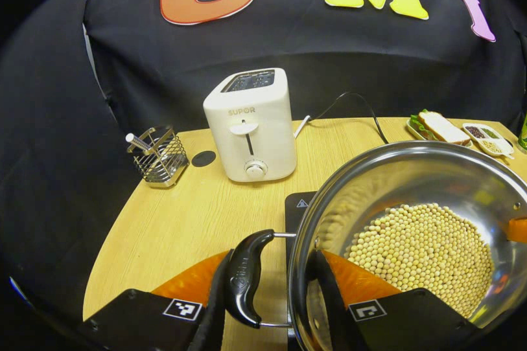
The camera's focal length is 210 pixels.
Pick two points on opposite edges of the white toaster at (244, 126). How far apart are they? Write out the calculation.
True size ≈ 10.5 cm
Edges: (211, 131), (291, 121)
Apparent size = √((291 − 211)² + (131 − 121)²) = 81 px
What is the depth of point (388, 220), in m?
0.184
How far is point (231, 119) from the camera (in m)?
0.236
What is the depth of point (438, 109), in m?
0.502
